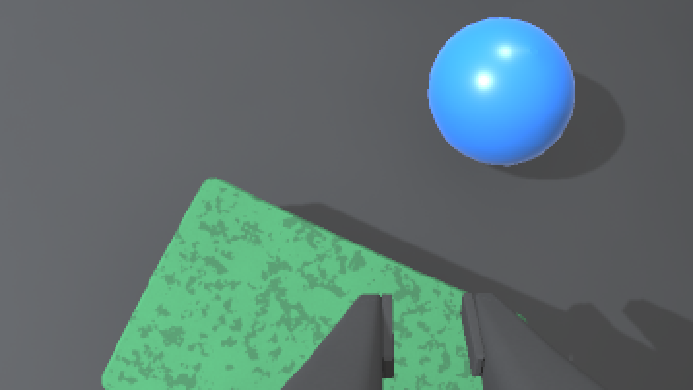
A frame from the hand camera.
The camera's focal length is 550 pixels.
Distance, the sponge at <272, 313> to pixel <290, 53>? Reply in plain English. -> About 117 mm.
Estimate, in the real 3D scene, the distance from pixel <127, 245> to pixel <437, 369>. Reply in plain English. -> Looks like 115 mm.
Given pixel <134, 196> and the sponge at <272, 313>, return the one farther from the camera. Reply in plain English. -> It would be pixel <134, 196>.
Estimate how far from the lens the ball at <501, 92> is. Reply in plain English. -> Depth: 177 mm.
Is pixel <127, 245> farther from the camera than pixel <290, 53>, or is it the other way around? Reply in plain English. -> Pixel <290, 53> is more distant.
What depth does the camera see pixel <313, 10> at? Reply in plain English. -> 236 mm.
